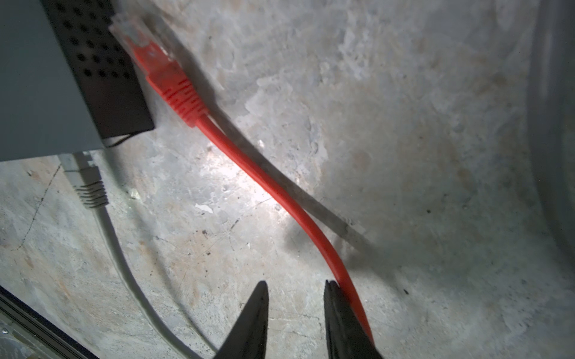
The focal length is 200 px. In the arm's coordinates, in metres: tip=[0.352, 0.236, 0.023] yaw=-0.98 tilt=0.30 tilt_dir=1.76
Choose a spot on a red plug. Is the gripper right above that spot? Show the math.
Red plug: pixel (162, 74)
Where the gripper would land: (301, 265)
Error right in the image ≈ -0.056 m
Error up in the image ≈ 0.088 m
Image right, in the arm's axes = (cos(yaw), sin(yaw)) = (cos(-0.98), sin(-0.98)) = (0.557, -0.830)
Image up, in the arm's axes = (-sin(yaw), cos(yaw)) = (0.830, 0.557)
Move = error right × image right + error up × image up = -0.056 × (0.557, -0.830) + 0.088 × (0.830, 0.557) = (0.042, 0.095) m
Goal = tip + move = (0.352, 0.236) + (0.042, 0.095) = (0.394, 0.331) m
Distance to move = √(0.042² + 0.095²) = 0.104 m
Lined up (within 0.02 m)? 0.104 ≥ 0.02, so no
